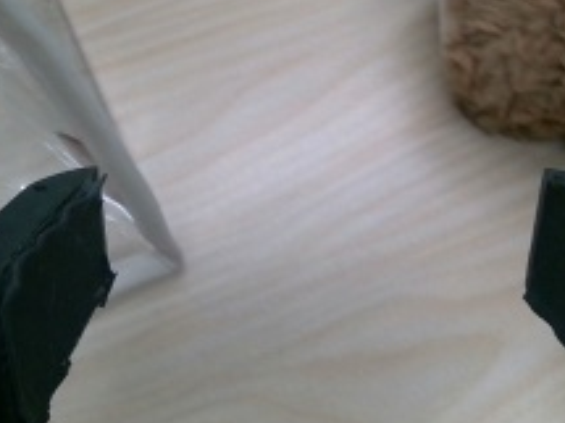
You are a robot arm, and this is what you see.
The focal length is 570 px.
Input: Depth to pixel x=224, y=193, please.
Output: 21.8 cm.
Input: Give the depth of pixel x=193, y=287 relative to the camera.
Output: 20.3 cm.
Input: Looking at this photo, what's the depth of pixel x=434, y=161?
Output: 22.7 cm.
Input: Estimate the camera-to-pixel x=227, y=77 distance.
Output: 24.2 cm.
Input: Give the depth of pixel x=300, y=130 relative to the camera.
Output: 23.1 cm.
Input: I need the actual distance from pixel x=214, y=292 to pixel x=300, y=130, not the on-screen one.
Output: 7.5 cm.
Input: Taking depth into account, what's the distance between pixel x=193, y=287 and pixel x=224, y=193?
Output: 3.8 cm.
